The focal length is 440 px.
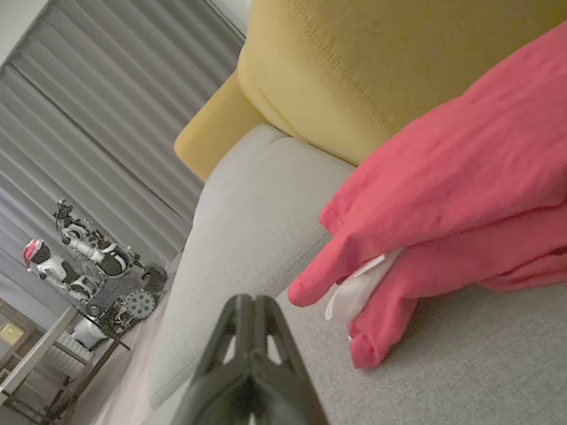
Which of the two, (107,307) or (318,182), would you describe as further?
(107,307)

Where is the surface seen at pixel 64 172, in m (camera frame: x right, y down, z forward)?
(-1.834, -0.336, 3.634)

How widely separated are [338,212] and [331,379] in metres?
0.135

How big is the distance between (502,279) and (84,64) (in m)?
3.843

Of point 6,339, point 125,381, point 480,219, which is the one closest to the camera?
point 480,219

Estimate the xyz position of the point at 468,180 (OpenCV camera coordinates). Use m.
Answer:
(0.093, -0.015, 0.234)

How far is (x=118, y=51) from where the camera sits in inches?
137.73

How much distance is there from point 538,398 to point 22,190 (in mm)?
4162

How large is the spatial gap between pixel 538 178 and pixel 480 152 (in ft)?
0.112

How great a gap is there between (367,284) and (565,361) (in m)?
0.105

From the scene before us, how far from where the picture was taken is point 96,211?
3.724 metres

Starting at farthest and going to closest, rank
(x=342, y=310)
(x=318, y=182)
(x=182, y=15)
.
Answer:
(x=182, y=15), (x=318, y=182), (x=342, y=310)

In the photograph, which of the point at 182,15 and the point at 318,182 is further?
the point at 182,15

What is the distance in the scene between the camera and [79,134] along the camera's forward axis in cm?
359.0

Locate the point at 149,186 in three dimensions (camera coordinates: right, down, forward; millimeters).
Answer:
(-1139, -222, 3725)

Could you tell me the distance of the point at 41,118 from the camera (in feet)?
11.603

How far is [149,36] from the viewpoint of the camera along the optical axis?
3.501 m

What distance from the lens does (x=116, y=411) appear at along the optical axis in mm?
1895

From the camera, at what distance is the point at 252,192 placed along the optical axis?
116.8cm

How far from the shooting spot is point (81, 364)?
3.103m

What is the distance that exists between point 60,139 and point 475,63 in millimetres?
3665

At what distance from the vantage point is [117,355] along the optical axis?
2.686 meters

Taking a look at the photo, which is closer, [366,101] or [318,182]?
[366,101]
